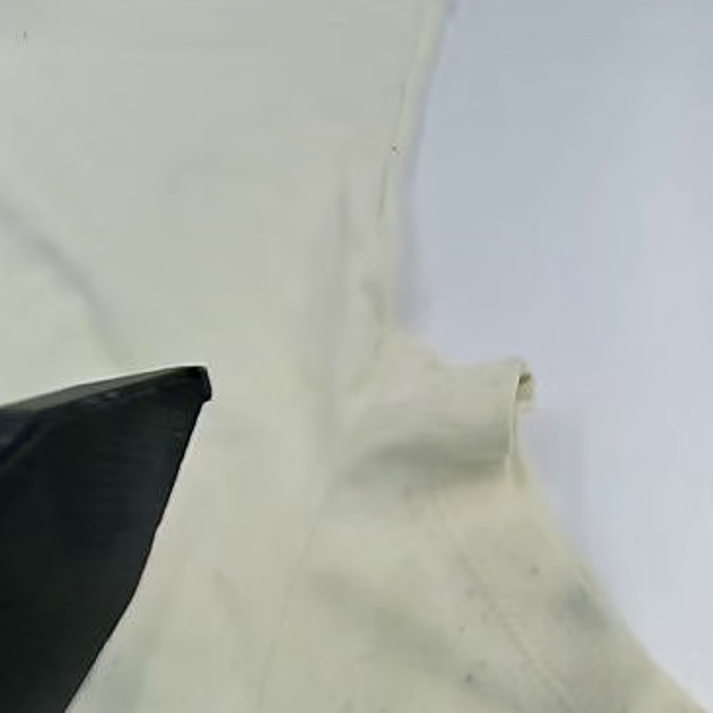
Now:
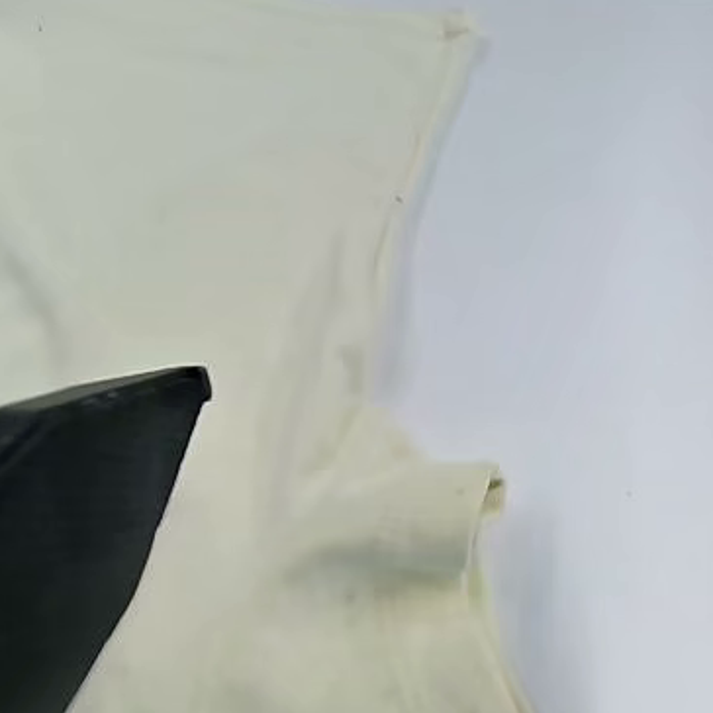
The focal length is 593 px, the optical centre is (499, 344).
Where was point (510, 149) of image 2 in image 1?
[494, 103]
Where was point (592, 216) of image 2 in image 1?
[578, 160]
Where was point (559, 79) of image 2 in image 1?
[540, 31]
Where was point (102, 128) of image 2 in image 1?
[105, 119]
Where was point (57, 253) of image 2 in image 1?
[74, 237]
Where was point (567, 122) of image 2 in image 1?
[549, 72]
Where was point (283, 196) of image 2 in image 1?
[278, 167]
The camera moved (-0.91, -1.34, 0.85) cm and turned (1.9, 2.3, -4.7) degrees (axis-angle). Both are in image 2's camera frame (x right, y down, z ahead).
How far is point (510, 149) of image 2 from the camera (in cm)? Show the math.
In image 1: (494, 103)
Lens distortion: small
Corrected for the turn = (494, 103) rotated by (-1.9, -2.3, 4.7) degrees = (489, 125)
Shift in y = 125 − 149 = -24 px
Pixels from centre = 125 − 344 = -219 px
Depth = (focal length × move down − pixels from centre × move ahead) / shift = (593 × (-1.34) − (-219) × 0.85) / (-24) = (-794.62 − (-186.15)) / (-24) = -608.47 / (-24) = 25.4 cm
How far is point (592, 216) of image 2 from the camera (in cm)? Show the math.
In image 1: (578, 160)
Lens distortion: small
Corrected for the turn = (578, 160) rotated by (-1.9, -2.3, 4.7) degrees = (567, 188)
Shift in y = 188 − 216 = -28 px
Pixels from centre = 188 − 344 = -156 px
Depth = (focal length × move down − pixels from centre × move ahead) / shift = (593 × (-1.34) − (-156) × 0.85) / (-28) = (-794.62 − (-132.6)) / (-28) = -662.02 / (-28) = 23.6 cm
